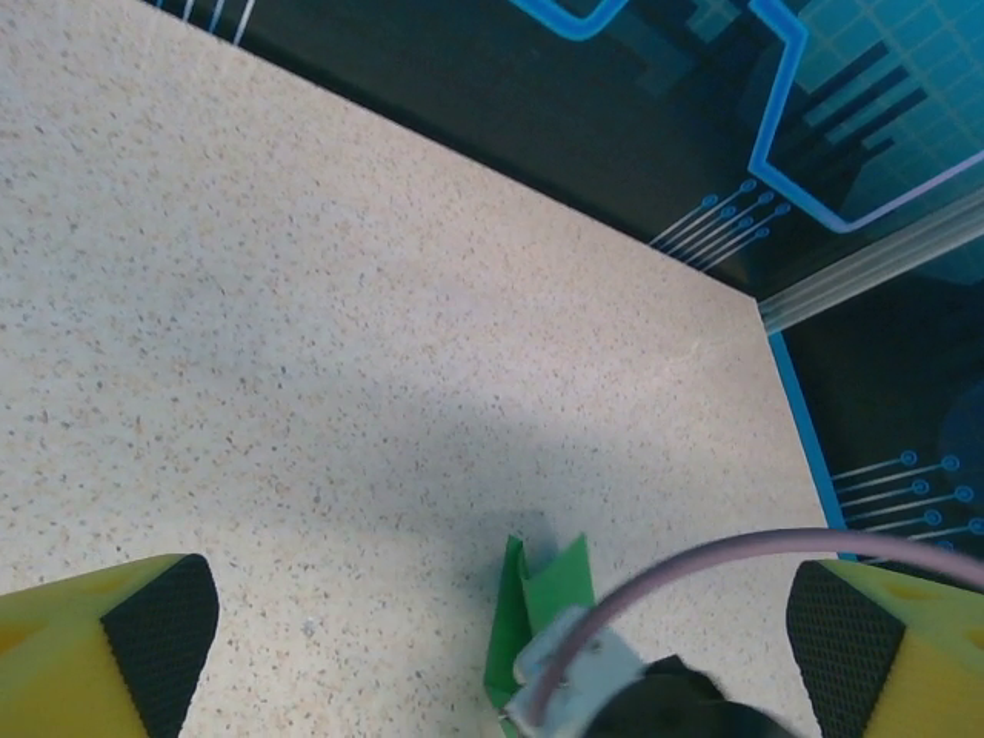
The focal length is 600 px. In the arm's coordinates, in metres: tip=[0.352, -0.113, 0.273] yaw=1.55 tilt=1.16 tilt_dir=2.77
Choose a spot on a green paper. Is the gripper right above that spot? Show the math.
Green paper: pixel (531, 600)
Going straight down, the gripper lands at: (148, 684)
Error right in the image ≈ 0.205 m
Error up in the image ≈ 0.060 m
Image right, in the arm's axes = (cos(yaw), sin(yaw)) = (cos(1.55), sin(1.55)) = (0.021, 1.000)
Image up, in the arm's axes = (-sin(yaw), cos(yaw)) = (-1.000, 0.021)
Move = error right × image right + error up × image up = 0.205 × (0.021, 1.000) + 0.060 × (-1.000, 0.021) = (-0.056, 0.206) m
New position = tip + move = (0.352, -0.113) + (-0.056, 0.206) = (0.296, 0.093) m
Distance to move = √((-0.056)² + 0.206²) = 0.213 m
Lined up (within 0.02 m)? 0.213 ≥ 0.02, so no
